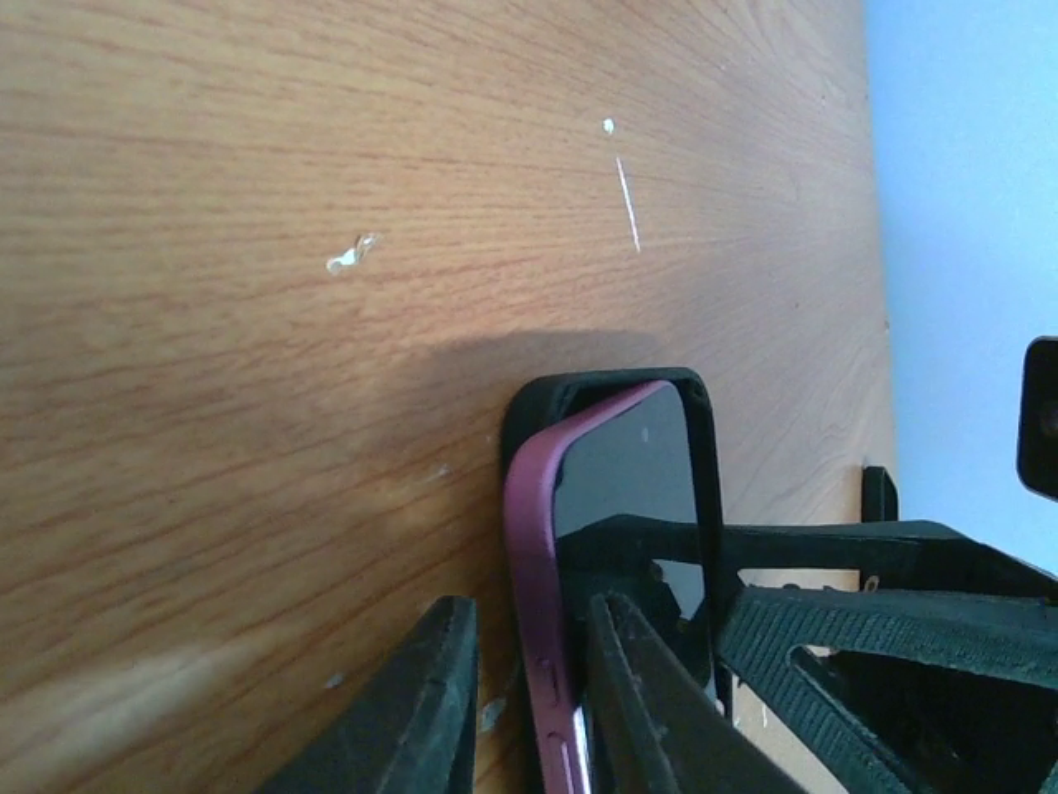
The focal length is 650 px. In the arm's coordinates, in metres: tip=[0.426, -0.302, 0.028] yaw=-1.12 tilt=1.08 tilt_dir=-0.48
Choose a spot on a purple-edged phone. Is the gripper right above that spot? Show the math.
Purple-edged phone: at (615, 459)
Spot straight below the gripper: (532, 635)
Gap right in the image ≈ 0.023 m
Gap up in the image ≈ 0.027 m
Image right, in the arm's axes = (cos(yaw), sin(yaw)) = (cos(-1.12), sin(-1.12)) = (0.436, -0.900)
Image up, in the arm's axes = (-sin(yaw), cos(yaw)) = (0.900, 0.436)
Move = gap right × image right + gap up × image up = 0.023 × (0.436, -0.900) + 0.027 × (0.900, 0.436) = (0.034, -0.009) m
Target = tip + move = (0.426, -0.302) + (0.034, -0.009) = (0.460, -0.311) m
Distance to move = √(0.034² + (-0.009)²) = 0.035 m
Lined up (within 0.02 m)? 0.035 ≥ 0.02, so no
